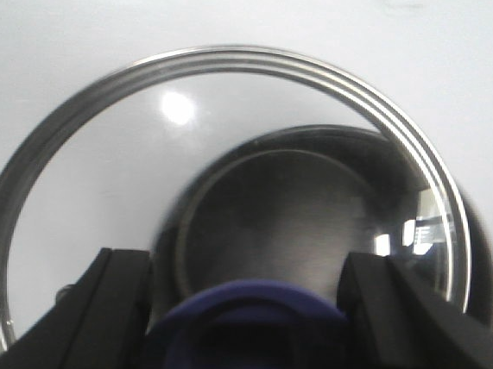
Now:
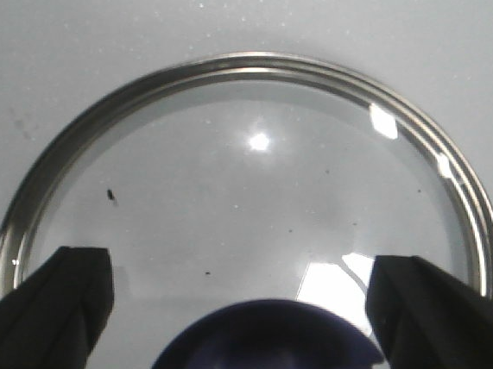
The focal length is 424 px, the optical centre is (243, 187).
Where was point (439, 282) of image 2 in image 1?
on the gripper
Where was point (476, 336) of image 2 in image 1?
on the gripper
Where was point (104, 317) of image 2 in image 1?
on the gripper
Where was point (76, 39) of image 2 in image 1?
out of view
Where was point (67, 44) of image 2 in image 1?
out of view
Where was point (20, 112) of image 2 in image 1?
out of view
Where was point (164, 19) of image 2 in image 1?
out of view
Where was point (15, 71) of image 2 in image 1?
out of view
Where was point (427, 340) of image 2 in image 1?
on the gripper
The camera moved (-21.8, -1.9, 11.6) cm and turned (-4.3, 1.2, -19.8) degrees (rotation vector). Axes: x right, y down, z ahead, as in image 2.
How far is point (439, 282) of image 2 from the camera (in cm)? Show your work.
In image 1: it moves with the camera, so can't triangulate
Estimated depth ≈ 9.3 cm
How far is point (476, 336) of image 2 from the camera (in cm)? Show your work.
In image 1: it moves with the camera, so can't triangulate
Estimated depth ≈ 7.9 cm
